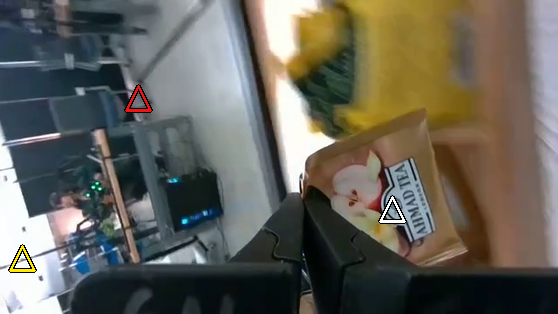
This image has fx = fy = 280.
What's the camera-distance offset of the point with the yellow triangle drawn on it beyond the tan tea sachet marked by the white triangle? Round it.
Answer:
3.1 metres more distance.
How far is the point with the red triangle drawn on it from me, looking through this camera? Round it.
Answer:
I'd say 4.1 metres.
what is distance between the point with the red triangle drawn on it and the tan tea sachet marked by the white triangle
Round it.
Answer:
~4.7 metres
